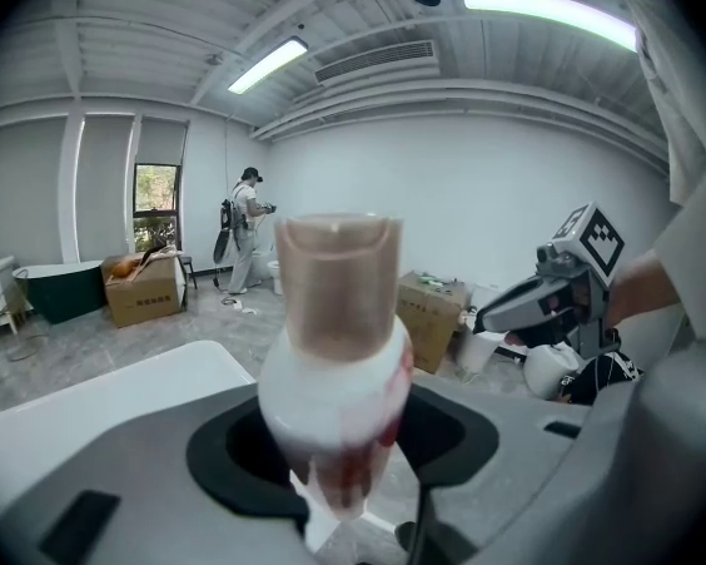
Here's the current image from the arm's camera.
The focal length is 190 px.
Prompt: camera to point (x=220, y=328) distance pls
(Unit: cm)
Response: about 158.5 centimeters

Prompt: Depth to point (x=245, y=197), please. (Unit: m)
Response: about 2.044 meters

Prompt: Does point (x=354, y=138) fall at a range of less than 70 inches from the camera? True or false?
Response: false

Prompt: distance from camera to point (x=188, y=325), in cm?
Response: about 150.8 centimeters

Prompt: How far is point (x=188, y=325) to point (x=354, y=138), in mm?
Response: about 3136 millimeters

